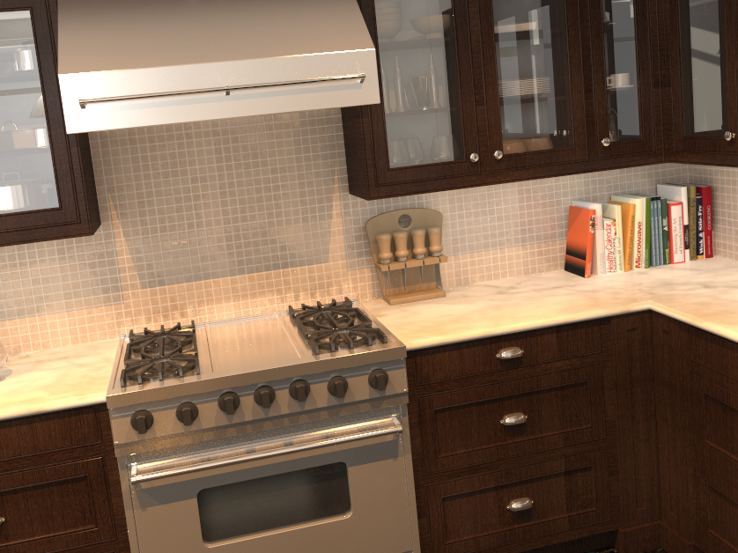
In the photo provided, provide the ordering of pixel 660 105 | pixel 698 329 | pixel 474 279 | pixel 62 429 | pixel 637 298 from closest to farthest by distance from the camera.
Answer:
pixel 62 429 < pixel 698 329 < pixel 637 298 < pixel 660 105 < pixel 474 279

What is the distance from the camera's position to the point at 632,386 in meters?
2.77

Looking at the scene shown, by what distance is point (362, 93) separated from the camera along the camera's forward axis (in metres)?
2.36

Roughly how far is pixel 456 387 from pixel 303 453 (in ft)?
1.78

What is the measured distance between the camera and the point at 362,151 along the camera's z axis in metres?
2.70

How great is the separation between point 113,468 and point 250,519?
0.46m

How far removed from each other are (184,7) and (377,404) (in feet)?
4.56

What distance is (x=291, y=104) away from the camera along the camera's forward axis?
7.58ft

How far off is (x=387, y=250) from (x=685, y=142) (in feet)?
3.86

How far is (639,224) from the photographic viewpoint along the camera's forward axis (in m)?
3.13

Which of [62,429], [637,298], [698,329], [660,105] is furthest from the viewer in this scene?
[660,105]

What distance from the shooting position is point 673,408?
2700mm

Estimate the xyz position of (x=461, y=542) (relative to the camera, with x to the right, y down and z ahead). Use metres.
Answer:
(0.31, 0.90, 2.72)

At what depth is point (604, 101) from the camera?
2884 millimetres

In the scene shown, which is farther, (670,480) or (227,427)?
(670,480)

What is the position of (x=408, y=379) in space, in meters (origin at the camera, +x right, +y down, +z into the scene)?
(0.13, 0.33, 2.56)

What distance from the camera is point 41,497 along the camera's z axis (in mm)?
2352

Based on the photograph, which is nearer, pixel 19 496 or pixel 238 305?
pixel 19 496

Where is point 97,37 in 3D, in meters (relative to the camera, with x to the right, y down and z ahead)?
(-0.81, -0.71, 2.24)

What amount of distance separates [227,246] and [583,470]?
1.52 meters

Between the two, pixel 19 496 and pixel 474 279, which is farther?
pixel 474 279

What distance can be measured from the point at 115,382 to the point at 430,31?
5.15 feet

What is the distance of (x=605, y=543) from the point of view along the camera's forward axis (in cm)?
293
